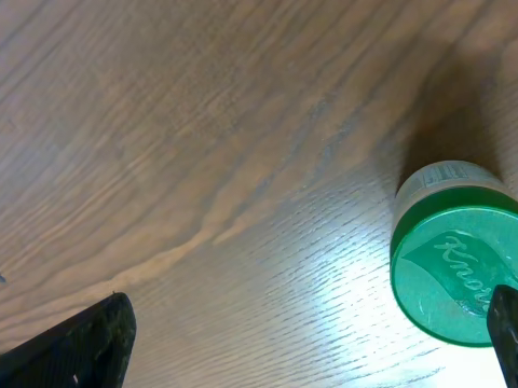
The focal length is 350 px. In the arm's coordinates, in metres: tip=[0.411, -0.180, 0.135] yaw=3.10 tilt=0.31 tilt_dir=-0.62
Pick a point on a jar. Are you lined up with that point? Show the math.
Jar: at (475, 264)
Going straight down, the gripper lands at: (362, 190)
Error right in the image ~ 0.054 m
Error up in the image ~ -0.006 m
Image right, in the arm's axes = (cos(yaw), sin(yaw)) = (cos(3.10), sin(3.10)) = (-0.999, 0.042)
Image up, in the arm's axes = (-sin(yaw), cos(yaw)) = (-0.042, -0.999)
Move = error right * image right + error up * image up = 0.054 * (-0.999, 0.042) + (-0.006) * (-0.042, -0.999) = (-0.054, 0.008) m
New position = tip + move = (0.411, -0.180) + (-0.054, 0.008) = (0.357, -0.172) m
Distance to move = sqrt((-0.054)**2 + 0.008**2) = 0.055 m
Lined up (within 0.02 m)? 0.055 >= 0.02, so no
